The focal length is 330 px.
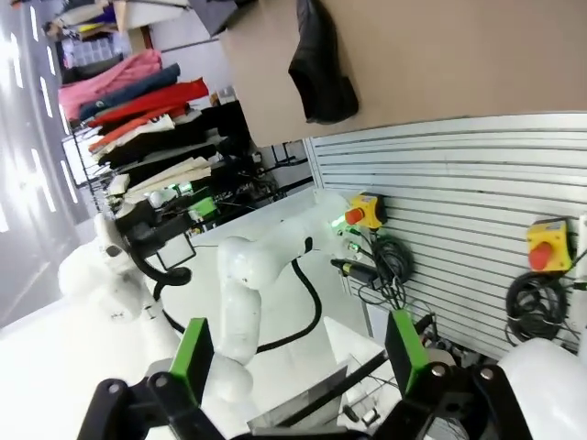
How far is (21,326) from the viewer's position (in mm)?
1111

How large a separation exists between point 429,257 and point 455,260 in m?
0.079

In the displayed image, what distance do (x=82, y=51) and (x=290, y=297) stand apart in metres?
5.006

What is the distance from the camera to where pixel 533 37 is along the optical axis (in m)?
0.273

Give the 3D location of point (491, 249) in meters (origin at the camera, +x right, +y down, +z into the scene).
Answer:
(0.418, 0.053, 0.614)

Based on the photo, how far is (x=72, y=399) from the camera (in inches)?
46.34

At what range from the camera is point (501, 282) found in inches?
24.17

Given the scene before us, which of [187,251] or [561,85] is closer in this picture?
[561,85]

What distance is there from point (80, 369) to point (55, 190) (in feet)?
11.107

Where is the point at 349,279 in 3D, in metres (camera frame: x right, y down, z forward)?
(0.203, 0.193, 1.152)

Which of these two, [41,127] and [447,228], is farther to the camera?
[41,127]

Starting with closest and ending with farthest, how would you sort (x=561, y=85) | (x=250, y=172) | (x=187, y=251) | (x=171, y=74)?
1. (x=561, y=85)
2. (x=187, y=251)
3. (x=171, y=74)
4. (x=250, y=172)

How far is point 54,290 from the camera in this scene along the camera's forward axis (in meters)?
2.739

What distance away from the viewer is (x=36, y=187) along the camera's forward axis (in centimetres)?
301.9

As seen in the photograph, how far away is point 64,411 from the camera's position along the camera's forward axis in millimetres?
1152

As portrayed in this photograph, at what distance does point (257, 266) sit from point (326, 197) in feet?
1.103

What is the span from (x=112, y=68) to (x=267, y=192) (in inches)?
78.80

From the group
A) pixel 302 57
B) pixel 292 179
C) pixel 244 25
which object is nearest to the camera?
pixel 302 57

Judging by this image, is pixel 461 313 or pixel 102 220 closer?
pixel 102 220

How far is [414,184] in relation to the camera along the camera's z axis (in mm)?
740

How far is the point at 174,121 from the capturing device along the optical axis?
1920 millimetres

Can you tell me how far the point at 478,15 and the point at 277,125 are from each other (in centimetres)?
61.9

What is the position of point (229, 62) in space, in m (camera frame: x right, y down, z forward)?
(-0.196, -0.508, 0.951)
